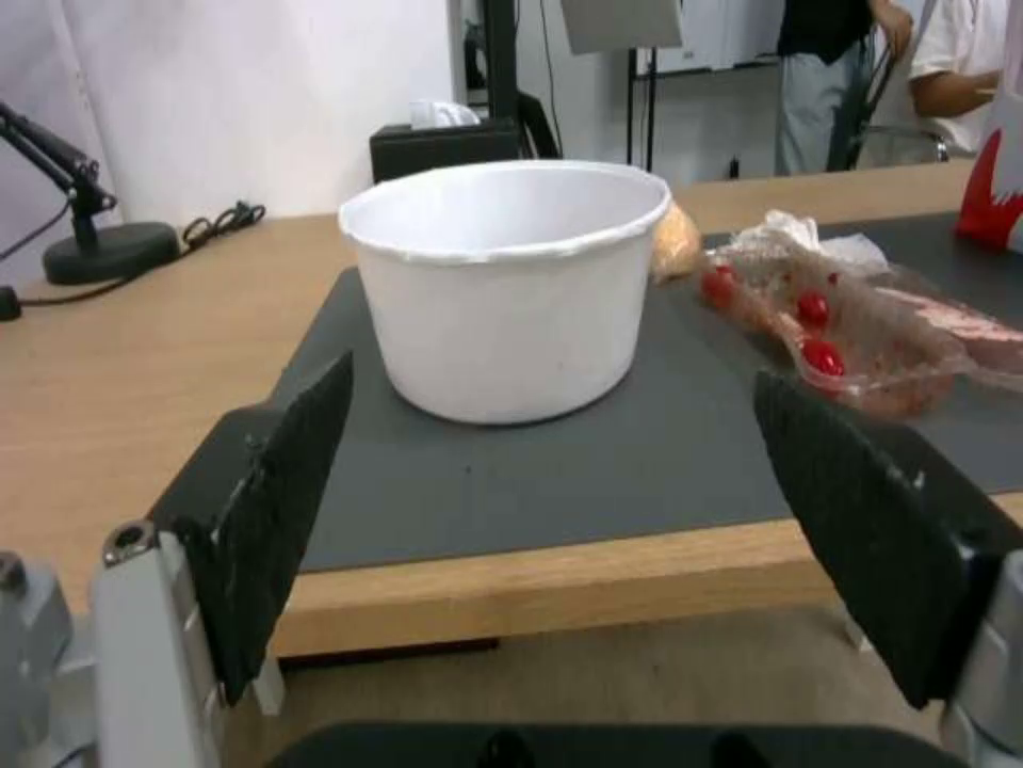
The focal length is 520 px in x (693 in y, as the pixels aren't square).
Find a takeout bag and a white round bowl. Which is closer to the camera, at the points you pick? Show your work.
Takeout bag: pixel (992, 204), depth ≈ 50.7 cm
White round bowl: pixel (502, 270), depth ≈ 27.2 cm
Comparison: 27.2 < 50.7
Closer to the camera: white round bowl
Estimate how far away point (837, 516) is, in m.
0.095
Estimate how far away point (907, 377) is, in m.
0.299
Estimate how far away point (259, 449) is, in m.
0.089
